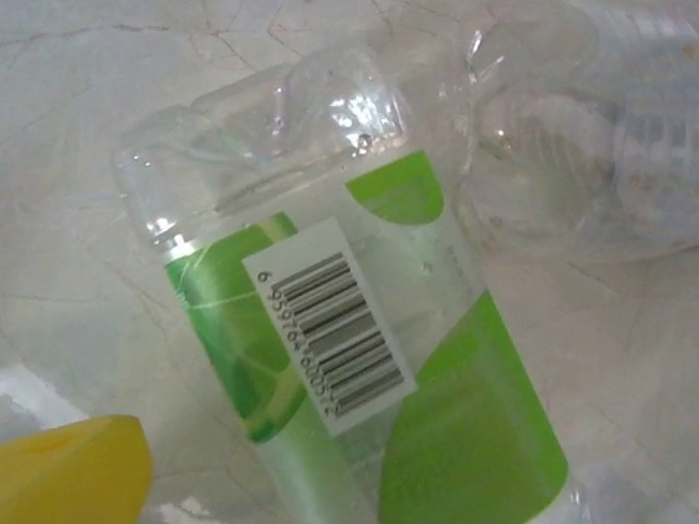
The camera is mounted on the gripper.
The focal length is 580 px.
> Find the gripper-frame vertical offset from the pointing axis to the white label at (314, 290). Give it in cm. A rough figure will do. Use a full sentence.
For the arm to point straight at the white label at (314, 290), its up/down shift in the gripper's own frame is 2 centimeters up.
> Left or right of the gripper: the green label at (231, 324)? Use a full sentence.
To center on the green label at (231, 324), the arm must translate left.
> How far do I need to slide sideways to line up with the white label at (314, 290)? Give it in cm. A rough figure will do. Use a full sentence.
With respect to the gripper tips, the lateral displacement of the white label at (314, 290) is 2 centimeters to the left.
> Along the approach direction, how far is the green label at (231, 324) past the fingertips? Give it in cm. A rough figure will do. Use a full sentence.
The forward offset of the green label at (231, 324) from the gripper's fingertips along the tool axis is 1 centimeter.
